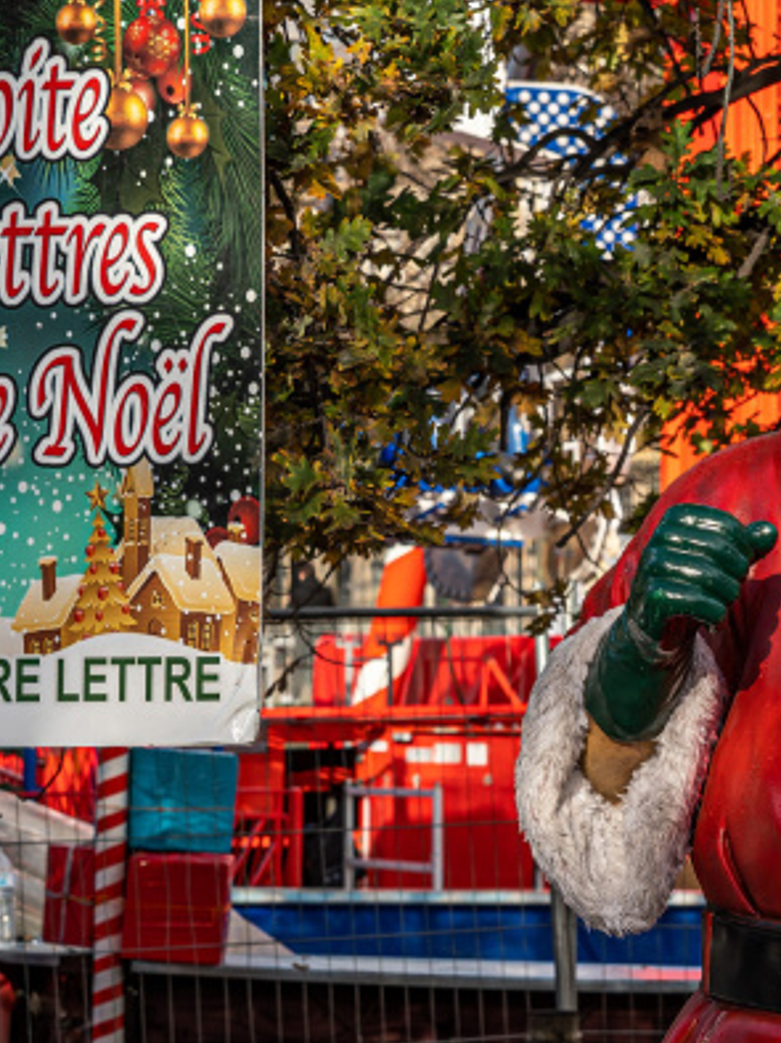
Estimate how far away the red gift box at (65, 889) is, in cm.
722.7
